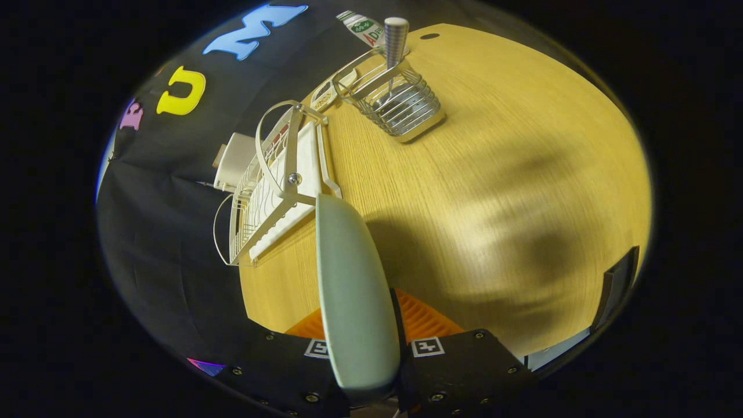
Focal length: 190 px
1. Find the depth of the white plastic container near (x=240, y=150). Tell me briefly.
45.7 cm or so.
